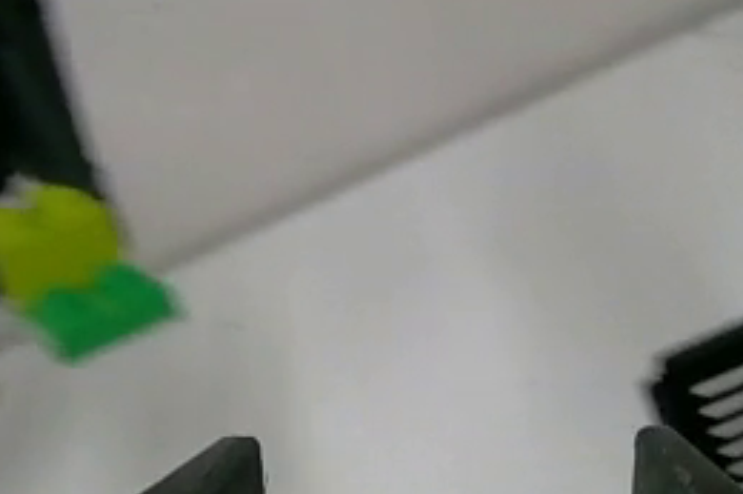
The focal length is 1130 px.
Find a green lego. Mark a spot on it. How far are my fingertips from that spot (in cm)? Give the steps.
Where the fingertips would meet: at (449, 454), depth: about 14.9 cm
Green lego: at (87, 321), depth: about 28.6 cm
Ahead = object depth - fingertip depth = 28.6 - 14.9 = 13.7 cm
Right of the fingertips: about -9.7 cm
Down from the fingertips: about -1.6 cm
Straight-line distance = sqrt(ahead^2 + right^2 + down^2) = sqrt(13.7^2 + (-9.7)^2 + (-1.6)^2) = 16.9 cm
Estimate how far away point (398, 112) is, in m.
0.769
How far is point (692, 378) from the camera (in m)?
0.413
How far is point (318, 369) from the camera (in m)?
0.661
